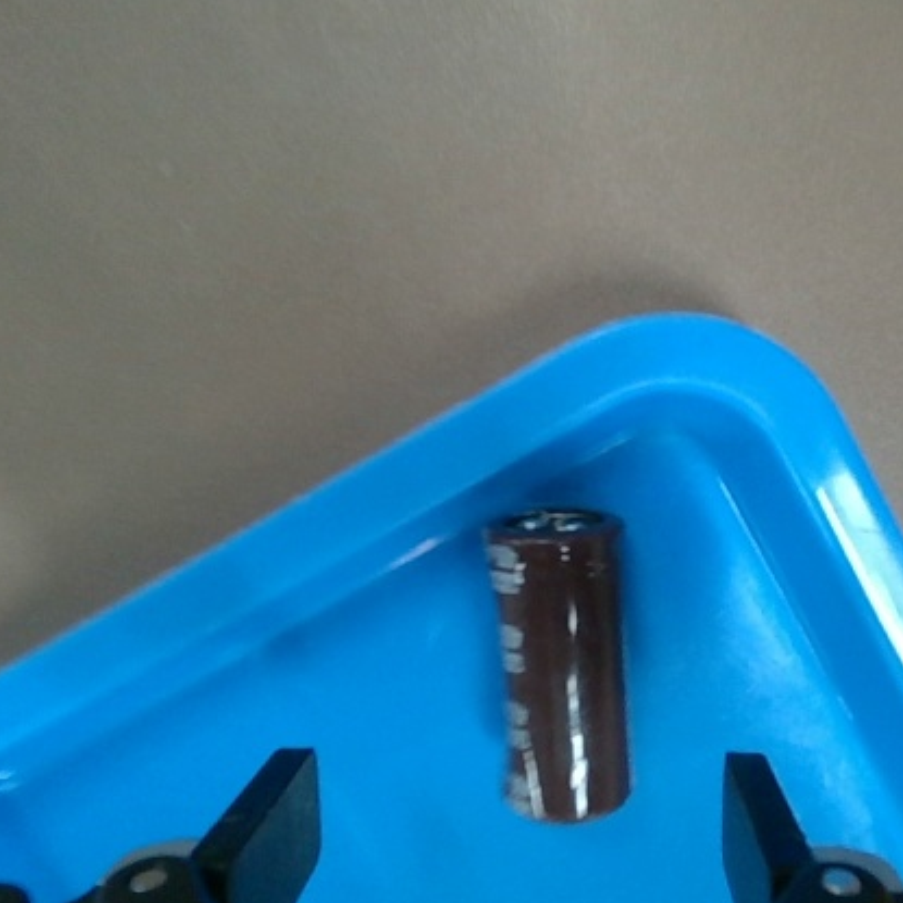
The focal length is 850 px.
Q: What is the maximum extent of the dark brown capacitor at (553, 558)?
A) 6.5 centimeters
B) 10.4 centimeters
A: A)
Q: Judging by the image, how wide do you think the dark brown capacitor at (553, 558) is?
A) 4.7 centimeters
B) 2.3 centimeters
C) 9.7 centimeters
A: B)
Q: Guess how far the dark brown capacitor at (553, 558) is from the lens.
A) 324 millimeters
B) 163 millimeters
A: B)
